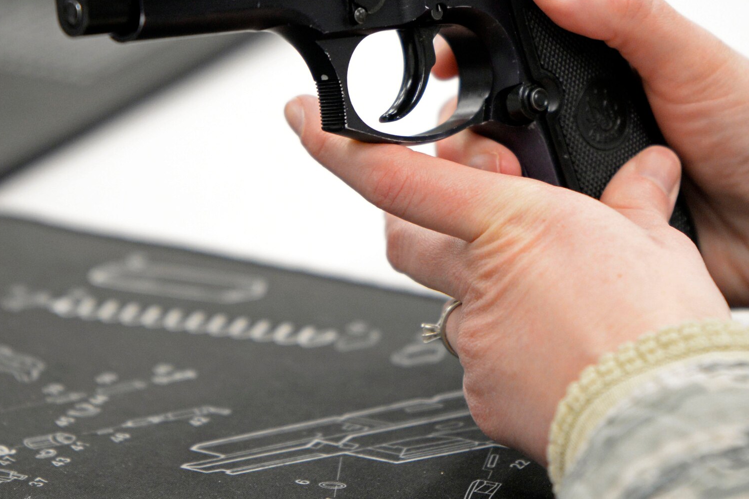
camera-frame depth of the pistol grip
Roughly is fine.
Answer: approx. 57 cm
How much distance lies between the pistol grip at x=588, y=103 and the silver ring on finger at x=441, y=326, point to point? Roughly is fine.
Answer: approx. 9 cm
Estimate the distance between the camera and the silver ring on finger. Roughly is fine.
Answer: approx. 54 cm
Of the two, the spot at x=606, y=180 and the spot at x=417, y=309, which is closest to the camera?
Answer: the spot at x=606, y=180
